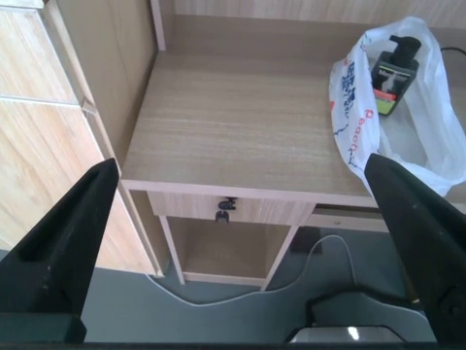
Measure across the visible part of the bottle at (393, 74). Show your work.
Real size ≈ 6.1 cm
Edge pixels: (376, 64), (409, 83)
Size in the image = √((409 − 376)² + (83 − 64)²) = 38 px
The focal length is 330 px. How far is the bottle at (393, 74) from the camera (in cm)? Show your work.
Depth = focal length × real size ÷ size in the image = 330 × 6.1 ÷ 38 = 53.0 cm
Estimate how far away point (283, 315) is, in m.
1.06
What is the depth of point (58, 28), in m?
0.36
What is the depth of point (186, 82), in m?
0.62
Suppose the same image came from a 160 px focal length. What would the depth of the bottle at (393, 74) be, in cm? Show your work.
Depth = focal length × real size ÷ size in the image = 160 × 6.1 ÷ 38 = 25.7 cm
